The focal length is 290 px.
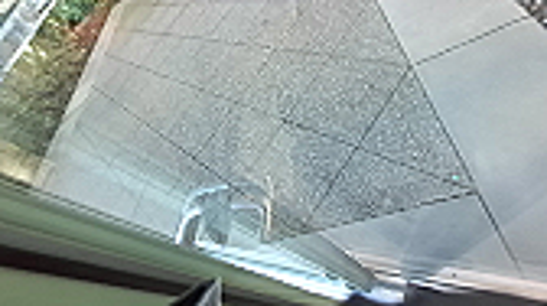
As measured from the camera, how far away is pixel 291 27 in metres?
1.84

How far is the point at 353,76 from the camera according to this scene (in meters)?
1.40

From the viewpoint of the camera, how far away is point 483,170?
37.09 inches

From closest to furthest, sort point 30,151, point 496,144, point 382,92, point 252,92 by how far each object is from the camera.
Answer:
point 30,151
point 496,144
point 382,92
point 252,92

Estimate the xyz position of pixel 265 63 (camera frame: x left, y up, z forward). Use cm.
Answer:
(4.6, 55.7, 182.2)

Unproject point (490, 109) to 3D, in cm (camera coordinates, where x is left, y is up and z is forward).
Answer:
(-72.9, 14.9, 98.6)

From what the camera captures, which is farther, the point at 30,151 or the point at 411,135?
the point at 411,135

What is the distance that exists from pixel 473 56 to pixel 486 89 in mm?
150

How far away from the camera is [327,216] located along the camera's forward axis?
1224 millimetres

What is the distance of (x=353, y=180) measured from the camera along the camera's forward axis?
119.0 centimetres

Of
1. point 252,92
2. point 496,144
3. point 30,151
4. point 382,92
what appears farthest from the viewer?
point 252,92

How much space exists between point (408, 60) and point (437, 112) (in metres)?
0.30

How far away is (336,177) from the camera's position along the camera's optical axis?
48.59 inches

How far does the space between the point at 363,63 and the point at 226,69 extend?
0.97m

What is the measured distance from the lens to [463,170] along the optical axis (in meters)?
0.97

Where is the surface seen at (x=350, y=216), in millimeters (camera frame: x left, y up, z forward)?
(-305, -251, 1162)

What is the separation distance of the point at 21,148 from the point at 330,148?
1.12 metres

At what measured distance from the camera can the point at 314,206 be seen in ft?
4.15

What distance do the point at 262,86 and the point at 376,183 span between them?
0.91 m

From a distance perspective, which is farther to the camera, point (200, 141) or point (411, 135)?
point (200, 141)

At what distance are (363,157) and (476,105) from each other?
1.404 feet

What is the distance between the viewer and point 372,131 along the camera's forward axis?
1224mm
